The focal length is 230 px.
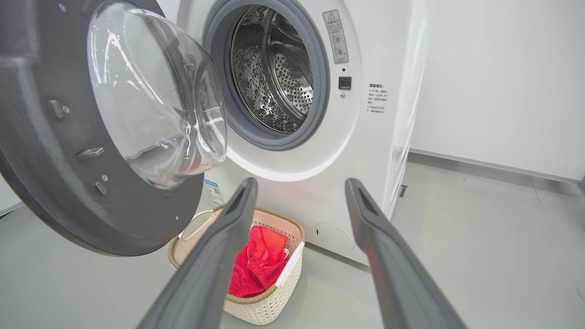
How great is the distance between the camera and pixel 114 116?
0.231 m

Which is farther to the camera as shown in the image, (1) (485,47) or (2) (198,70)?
(1) (485,47)

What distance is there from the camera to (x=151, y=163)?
274mm

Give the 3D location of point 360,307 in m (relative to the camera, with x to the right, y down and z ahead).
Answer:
(0.150, 0.271, 0.480)

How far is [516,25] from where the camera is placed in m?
0.568

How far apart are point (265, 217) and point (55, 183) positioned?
41.2cm

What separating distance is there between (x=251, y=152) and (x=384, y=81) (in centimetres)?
33.6

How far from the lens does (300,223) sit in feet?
1.895

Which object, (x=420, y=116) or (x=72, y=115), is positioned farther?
(x=420, y=116)

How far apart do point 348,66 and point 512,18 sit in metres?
0.617

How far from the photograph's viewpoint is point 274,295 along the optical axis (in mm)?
402

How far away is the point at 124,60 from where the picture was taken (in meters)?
0.236

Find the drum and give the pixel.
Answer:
(274, 77)

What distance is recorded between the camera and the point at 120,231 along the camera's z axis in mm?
238

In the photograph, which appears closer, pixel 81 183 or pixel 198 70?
pixel 81 183

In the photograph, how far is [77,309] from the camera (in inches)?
20.32

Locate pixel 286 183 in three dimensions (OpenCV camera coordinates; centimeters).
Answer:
(-1.2, 0.1, 52.5)

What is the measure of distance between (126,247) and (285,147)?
1.085ft

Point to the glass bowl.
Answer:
[151,105]
